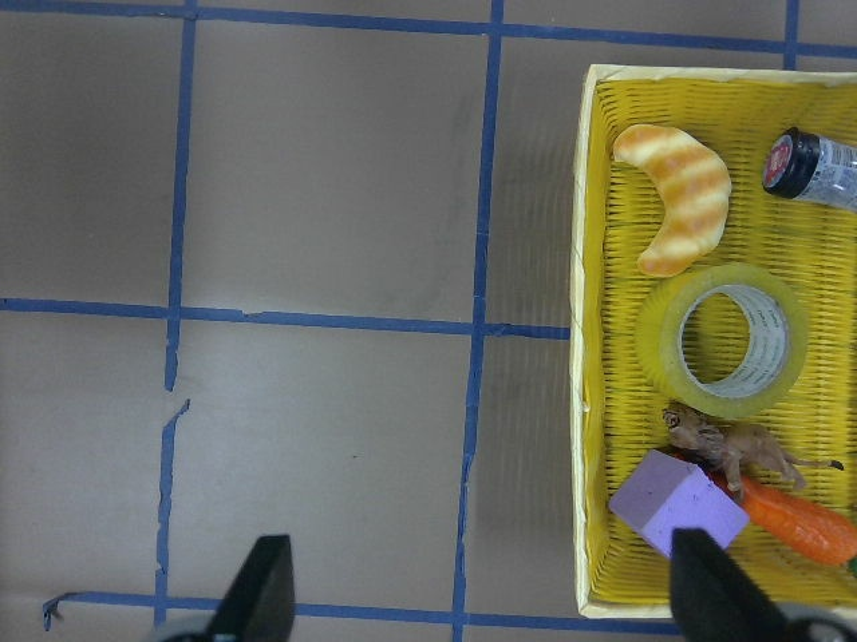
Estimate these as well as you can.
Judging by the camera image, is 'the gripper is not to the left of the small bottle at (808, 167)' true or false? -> False.
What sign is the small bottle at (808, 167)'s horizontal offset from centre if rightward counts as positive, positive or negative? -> Positive.
